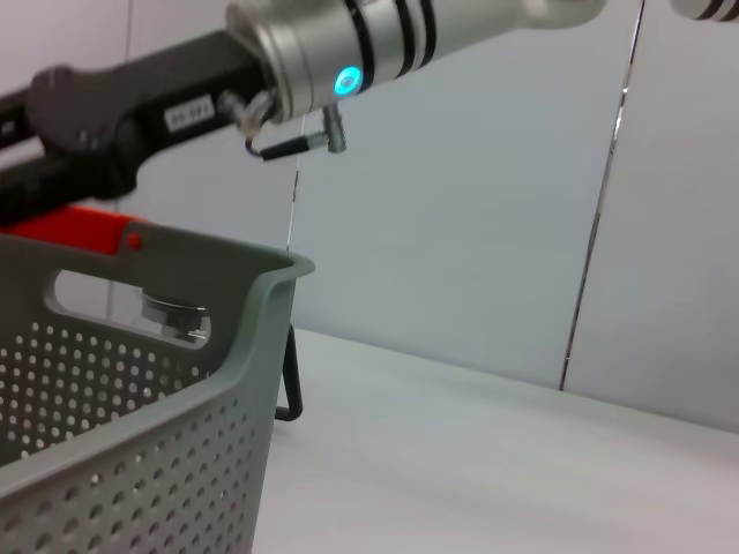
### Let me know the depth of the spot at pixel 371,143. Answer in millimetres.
893

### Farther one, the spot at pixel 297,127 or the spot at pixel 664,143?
spot at pixel 297,127

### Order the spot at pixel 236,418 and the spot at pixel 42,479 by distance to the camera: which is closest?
spot at pixel 42,479

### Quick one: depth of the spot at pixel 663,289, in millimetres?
801

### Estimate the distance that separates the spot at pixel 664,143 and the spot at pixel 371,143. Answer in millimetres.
341

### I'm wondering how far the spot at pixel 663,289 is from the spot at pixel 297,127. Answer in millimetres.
488

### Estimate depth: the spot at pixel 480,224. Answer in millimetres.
858

